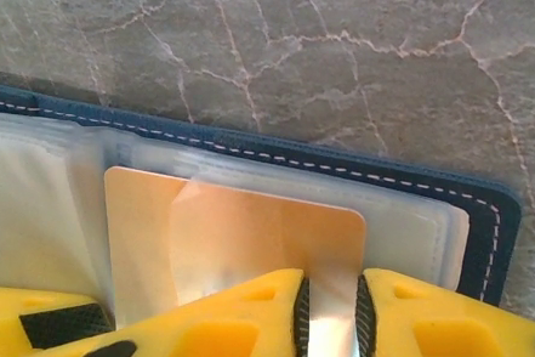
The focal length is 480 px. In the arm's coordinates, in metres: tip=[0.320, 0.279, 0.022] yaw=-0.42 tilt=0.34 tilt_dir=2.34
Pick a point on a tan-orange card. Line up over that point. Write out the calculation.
Tan-orange card: at (232, 231)
Where the gripper would land: (335, 288)
Offset right in the image ≈ -0.021 m
Offset up in the image ≈ 0.010 m
Image right, in the arm's axes = (cos(yaw), sin(yaw)) = (cos(-0.42), sin(-0.42)) = (0.913, -0.408)
Image up, in the arm's axes = (-sin(yaw), cos(yaw)) = (0.408, 0.913)
Move = offset right * image right + offset up * image up = -0.021 * (0.913, -0.408) + 0.010 * (0.408, 0.913) = (-0.015, 0.018) m
New position = tip + move = (0.320, 0.279) + (-0.015, 0.018) = (0.305, 0.297) m
Length of the move = sqrt((-0.015)^2 + 0.018^2) = 0.023 m
Lined up already (within 0.02 m)? 0.023 >= 0.02, so no
